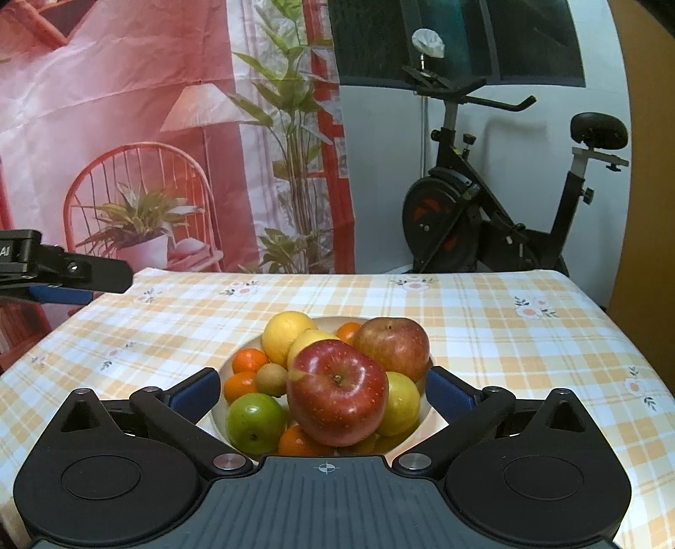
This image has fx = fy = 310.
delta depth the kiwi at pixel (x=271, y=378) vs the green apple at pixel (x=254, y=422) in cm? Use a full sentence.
The kiwi at pixel (x=271, y=378) is farther from the camera than the green apple at pixel (x=254, y=422) by 3.2 centimetres.
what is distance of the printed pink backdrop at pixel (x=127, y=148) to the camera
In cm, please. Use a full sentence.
The image puts the printed pink backdrop at pixel (x=127, y=148) at a depth of 58.3 centimetres.
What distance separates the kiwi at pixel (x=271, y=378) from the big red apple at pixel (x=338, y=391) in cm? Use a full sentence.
Going straight from the kiwi at pixel (x=271, y=378) to the big red apple at pixel (x=338, y=391) covers 7.8 centimetres.
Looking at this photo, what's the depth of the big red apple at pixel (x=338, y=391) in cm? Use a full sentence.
The camera sees the big red apple at pixel (x=338, y=391) at a depth of 16.9 centimetres.
